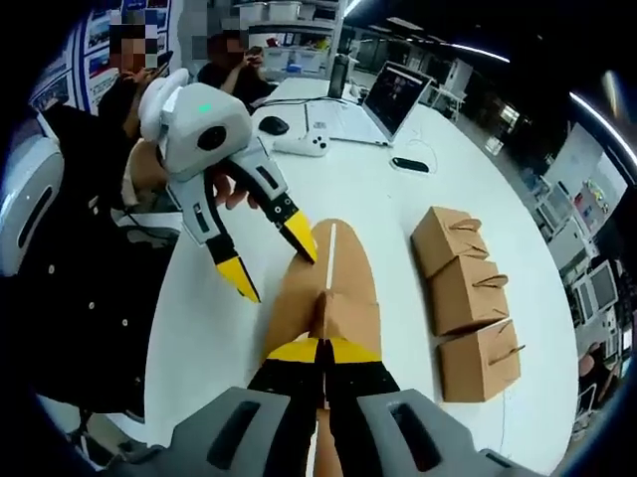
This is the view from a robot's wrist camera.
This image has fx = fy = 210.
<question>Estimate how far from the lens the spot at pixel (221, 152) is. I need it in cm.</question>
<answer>14.5 cm</answer>
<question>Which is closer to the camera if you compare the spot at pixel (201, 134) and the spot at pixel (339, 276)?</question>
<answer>The spot at pixel (201, 134)</answer>
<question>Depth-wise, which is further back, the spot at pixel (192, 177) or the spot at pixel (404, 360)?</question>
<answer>The spot at pixel (404, 360)</answer>
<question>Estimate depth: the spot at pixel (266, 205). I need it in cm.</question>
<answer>18.1 cm</answer>
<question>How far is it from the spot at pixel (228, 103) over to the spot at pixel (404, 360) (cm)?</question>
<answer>33.4 cm</answer>
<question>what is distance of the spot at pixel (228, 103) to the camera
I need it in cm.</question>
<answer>11.0 cm</answer>
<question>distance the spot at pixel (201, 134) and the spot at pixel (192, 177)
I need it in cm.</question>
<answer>5.3 cm</answer>
